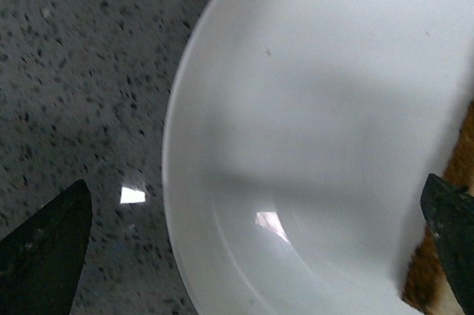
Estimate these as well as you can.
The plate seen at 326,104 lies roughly 5.0 centimetres from the fingertips.
